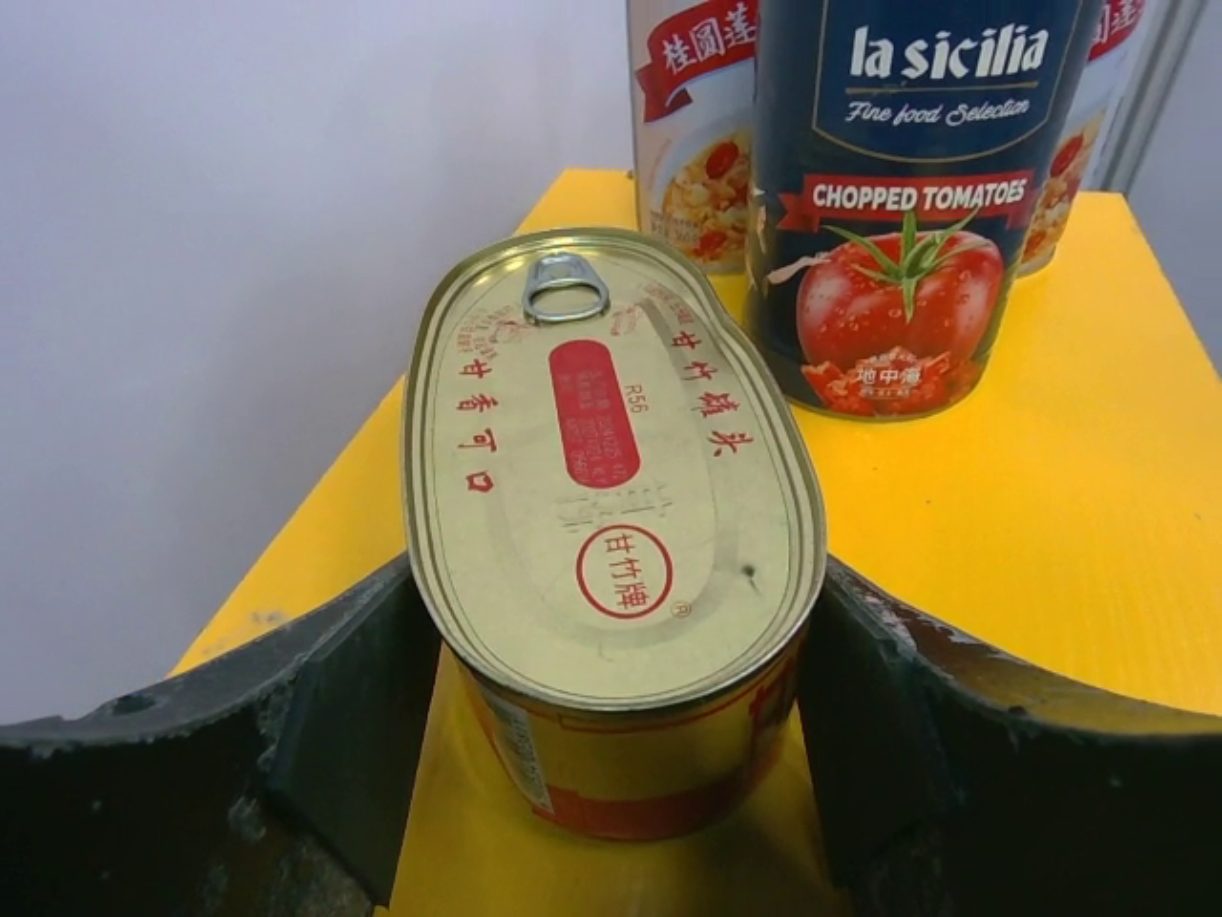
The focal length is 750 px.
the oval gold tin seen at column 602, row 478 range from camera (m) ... 0.13
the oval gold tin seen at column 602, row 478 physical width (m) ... 0.07
